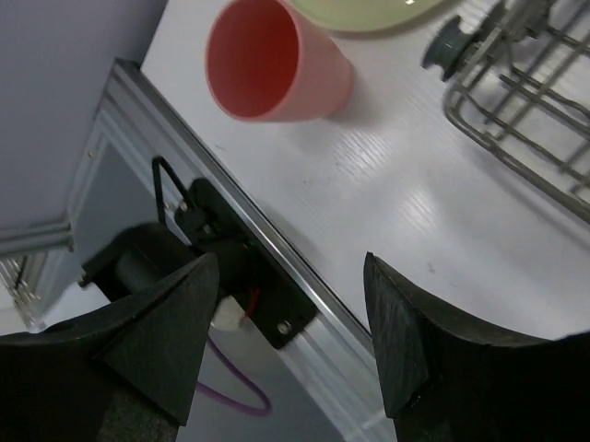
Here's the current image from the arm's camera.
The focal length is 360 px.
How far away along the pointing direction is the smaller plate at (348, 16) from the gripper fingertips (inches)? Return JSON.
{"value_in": 8.9}
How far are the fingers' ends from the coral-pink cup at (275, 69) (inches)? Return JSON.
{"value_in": 7.3}
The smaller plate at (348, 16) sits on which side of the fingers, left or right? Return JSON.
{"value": "right"}
